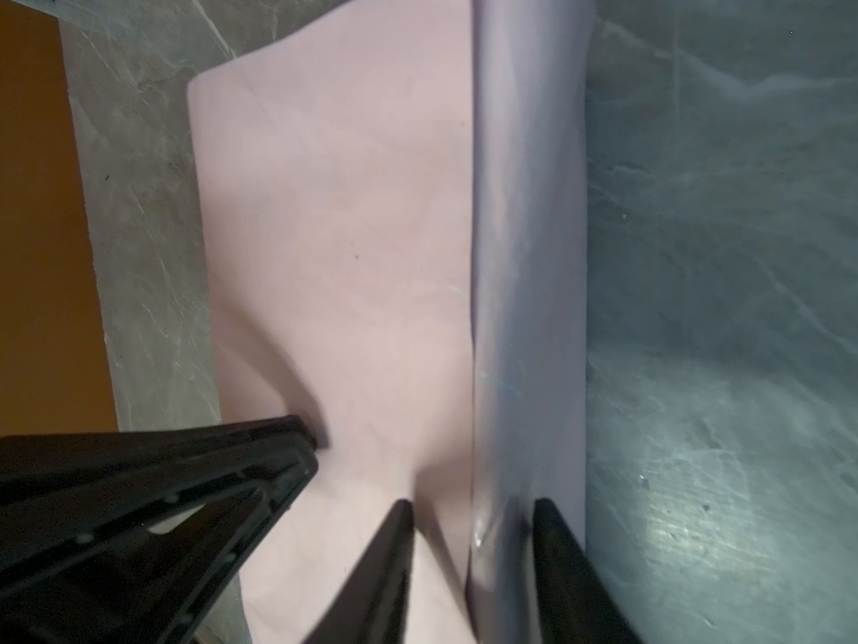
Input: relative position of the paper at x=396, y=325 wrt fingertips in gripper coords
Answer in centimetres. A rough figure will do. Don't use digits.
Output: two centimetres to the left, four centimetres up, two centimetres forward
